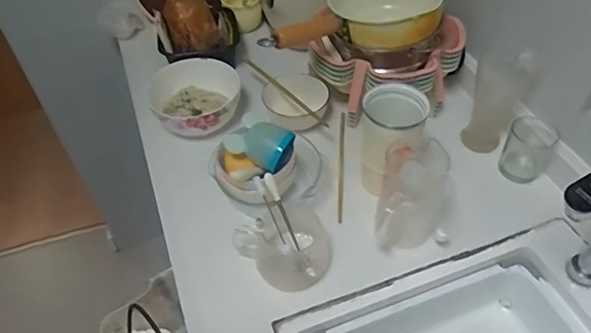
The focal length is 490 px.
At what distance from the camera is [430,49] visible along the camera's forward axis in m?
0.783

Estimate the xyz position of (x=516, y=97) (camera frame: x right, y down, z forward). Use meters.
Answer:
(0.330, -0.103, 0.733)

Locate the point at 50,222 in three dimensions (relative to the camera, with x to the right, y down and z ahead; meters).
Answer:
(-0.814, 0.186, 1.635)

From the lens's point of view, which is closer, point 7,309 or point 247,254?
point 247,254

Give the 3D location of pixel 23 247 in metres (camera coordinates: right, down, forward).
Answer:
(-0.908, 0.269, 1.638)

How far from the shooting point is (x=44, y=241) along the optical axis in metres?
1.637

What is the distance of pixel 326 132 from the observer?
2.736 ft

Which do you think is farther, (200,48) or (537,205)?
(200,48)

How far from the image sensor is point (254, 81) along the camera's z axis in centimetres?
94.1

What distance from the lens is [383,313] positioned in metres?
0.656

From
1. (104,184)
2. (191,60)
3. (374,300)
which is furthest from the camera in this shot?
(104,184)

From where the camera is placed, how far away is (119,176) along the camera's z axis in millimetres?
1581

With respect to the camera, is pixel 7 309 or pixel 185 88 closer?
pixel 185 88

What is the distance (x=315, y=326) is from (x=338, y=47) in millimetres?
437

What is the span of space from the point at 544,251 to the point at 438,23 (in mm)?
374

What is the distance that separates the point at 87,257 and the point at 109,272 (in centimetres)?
9.1

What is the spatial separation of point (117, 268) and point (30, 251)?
29.5 centimetres

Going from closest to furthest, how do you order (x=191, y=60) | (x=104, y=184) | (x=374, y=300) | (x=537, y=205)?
(x=374, y=300)
(x=537, y=205)
(x=191, y=60)
(x=104, y=184)

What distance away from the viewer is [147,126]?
80.7 cm

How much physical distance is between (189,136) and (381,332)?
0.427 m

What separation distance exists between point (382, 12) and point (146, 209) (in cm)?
106.3

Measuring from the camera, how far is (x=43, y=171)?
5.358ft

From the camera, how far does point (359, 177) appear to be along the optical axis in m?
0.747
